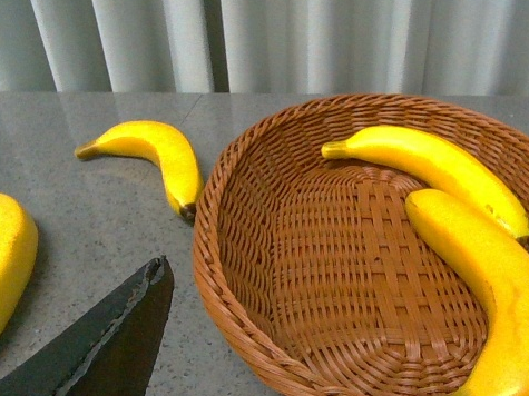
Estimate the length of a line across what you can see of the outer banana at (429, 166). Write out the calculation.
True size ≈ 15.8 cm
Edges: (353, 134), (521, 205)
Apparent size = √((521 - 353)² + (205 - 134)²) = 182 px
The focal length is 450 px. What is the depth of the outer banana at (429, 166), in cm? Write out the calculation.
Depth = focal length × true size / apparent size = 450 × 15.8 / 182 = 39.1 cm
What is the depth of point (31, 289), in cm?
30.8
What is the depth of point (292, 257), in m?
0.319
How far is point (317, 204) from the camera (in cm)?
37.5
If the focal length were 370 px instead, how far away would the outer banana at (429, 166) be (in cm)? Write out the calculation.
Depth = focal length × true size / apparent size = 370 × 15.8 / 182 = 32.1 cm
